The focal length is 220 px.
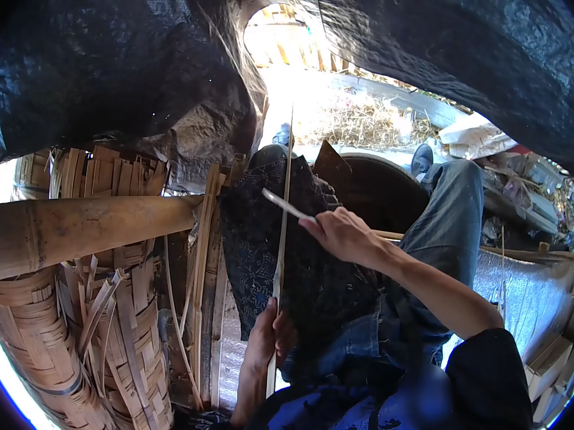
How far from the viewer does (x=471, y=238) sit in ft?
1.02

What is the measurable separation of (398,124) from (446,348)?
976mm

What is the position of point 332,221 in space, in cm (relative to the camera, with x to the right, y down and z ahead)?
(7.2, 1.0, 34.2)

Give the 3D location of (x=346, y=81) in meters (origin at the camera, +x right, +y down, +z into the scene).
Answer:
(0.297, -0.668, 0.929)

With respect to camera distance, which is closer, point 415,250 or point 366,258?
point 366,258

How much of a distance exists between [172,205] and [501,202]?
144.2 centimetres

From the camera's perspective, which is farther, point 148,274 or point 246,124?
point 246,124

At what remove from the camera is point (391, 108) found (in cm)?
92.0

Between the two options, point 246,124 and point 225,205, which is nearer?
point 225,205

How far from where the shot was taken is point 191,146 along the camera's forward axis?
2.193ft

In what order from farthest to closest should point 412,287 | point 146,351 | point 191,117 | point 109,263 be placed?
point 191,117, point 146,351, point 109,263, point 412,287

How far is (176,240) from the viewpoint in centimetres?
57.2

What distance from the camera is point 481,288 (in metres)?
0.39

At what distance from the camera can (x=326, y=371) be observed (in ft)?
0.92

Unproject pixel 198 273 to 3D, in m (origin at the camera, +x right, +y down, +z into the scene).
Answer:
(-0.221, 0.149, 0.508)

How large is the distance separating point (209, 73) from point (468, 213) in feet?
1.89

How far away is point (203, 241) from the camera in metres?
0.50

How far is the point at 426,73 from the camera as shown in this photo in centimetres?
39.6

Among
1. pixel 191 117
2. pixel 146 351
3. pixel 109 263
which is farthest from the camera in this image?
pixel 191 117

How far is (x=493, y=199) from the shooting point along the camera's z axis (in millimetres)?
787

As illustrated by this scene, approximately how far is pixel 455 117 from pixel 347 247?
3.647 feet

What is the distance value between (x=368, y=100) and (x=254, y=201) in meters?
0.90

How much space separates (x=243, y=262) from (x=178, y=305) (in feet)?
1.17
